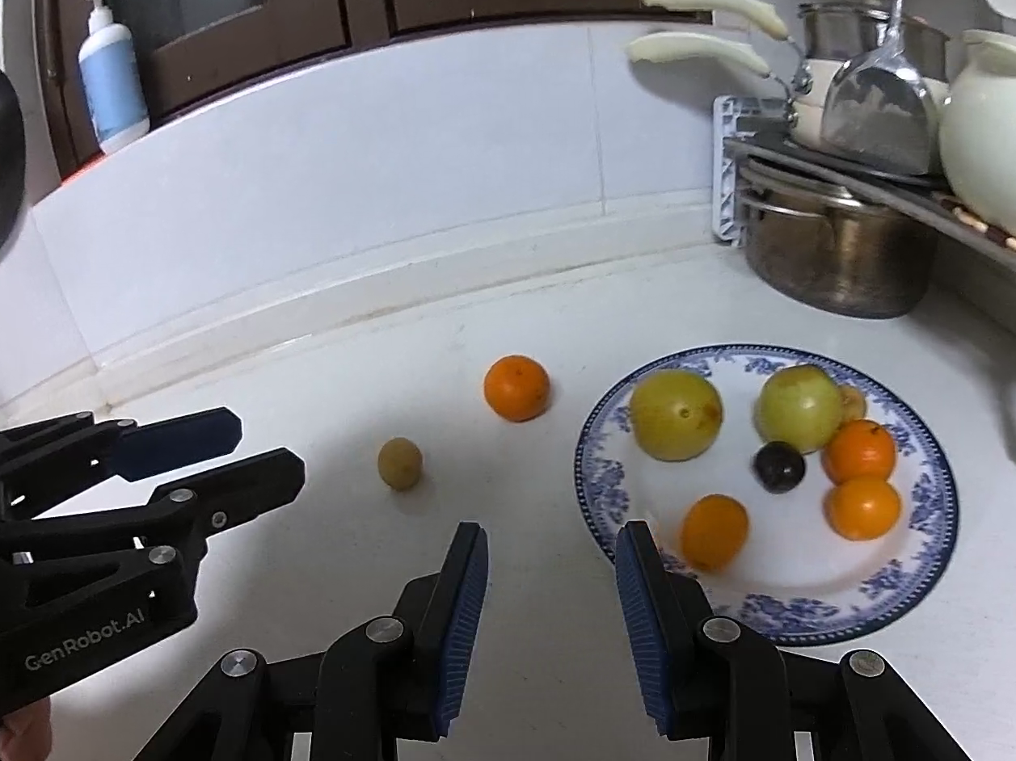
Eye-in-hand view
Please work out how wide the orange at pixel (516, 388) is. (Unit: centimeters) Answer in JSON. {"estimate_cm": 4.1}
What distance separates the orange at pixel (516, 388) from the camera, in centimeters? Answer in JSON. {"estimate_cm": 29.1}
